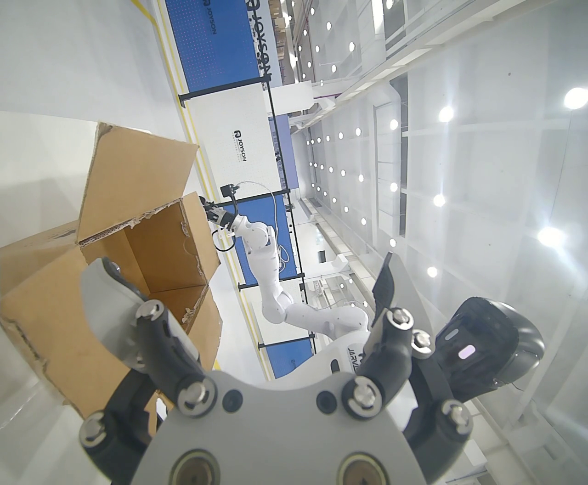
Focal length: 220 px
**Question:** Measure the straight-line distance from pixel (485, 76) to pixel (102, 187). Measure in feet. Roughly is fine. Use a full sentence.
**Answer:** Measured in 3D, the distance from pixel (485, 76) to pixel (102, 187) is 20 ft.

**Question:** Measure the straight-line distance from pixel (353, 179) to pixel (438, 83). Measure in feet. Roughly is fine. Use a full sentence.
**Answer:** Measured in 3D, the distance from pixel (353, 179) to pixel (438, 83) is 12 ft.

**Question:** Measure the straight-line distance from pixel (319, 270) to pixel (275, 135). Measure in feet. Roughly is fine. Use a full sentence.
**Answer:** Measured in 3D, the distance from pixel (319, 270) to pixel (275, 135) is 19 ft.

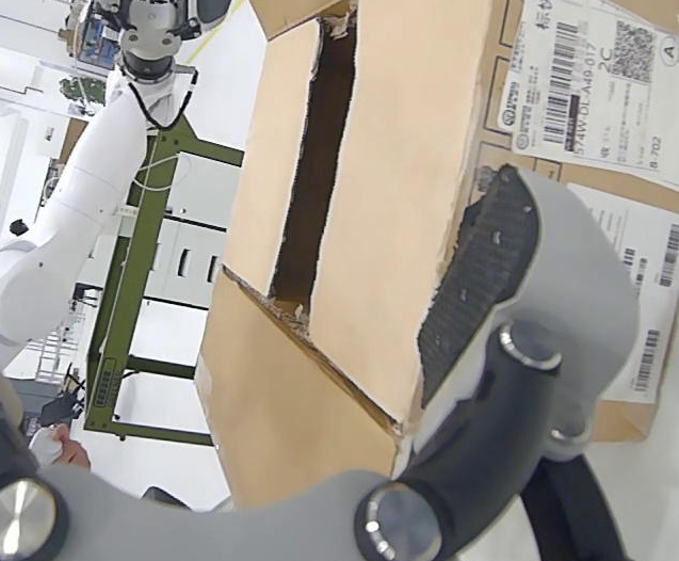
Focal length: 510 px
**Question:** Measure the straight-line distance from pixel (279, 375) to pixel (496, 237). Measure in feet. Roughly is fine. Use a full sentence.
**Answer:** Measured in 3D, the distance from pixel (279, 375) to pixel (496, 237) is 1 ft.

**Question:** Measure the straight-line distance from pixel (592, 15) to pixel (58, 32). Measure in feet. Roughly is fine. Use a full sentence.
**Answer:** Measured in 3D, the distance from pixel (592, 15) to pixel (58, 32) is 21 ft.

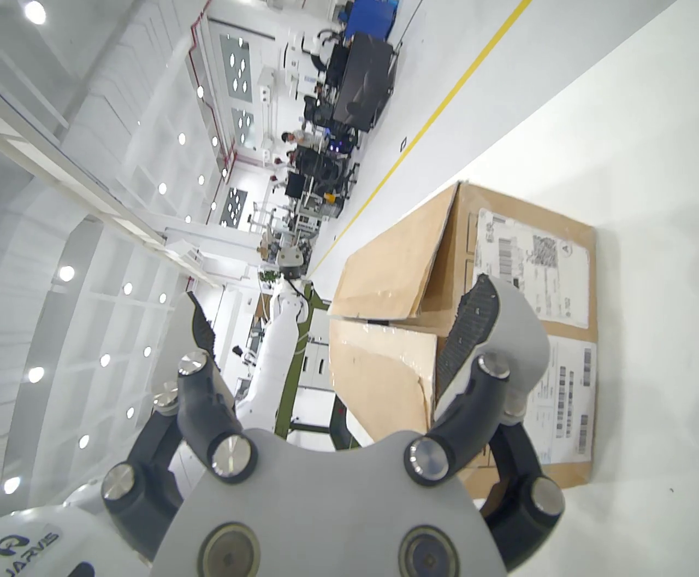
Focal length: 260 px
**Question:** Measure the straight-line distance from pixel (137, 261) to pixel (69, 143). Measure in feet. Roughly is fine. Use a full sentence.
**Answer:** Measured in 3D, the distance from pixel (137, 261) to pixel (69, 143) is 9 ft.

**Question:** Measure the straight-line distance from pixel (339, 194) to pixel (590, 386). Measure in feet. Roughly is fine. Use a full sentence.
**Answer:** Measured in 3D, the distance from pixel (339, 194) to pixel (590, 386) is 15 ft.

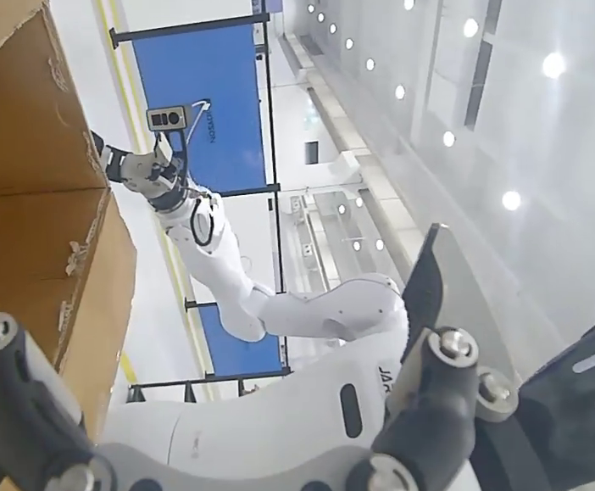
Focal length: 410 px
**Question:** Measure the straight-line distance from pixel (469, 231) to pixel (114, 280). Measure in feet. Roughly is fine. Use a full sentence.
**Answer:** Measured in 3D, the distance from pixel (469, 231) to pixel (114, 280) is 23 ft.

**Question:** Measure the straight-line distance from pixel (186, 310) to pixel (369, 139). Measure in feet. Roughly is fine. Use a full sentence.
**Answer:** Measured in 3D, the distance from pixel (186, 310) to pixel (369, 139) is 18 ft.

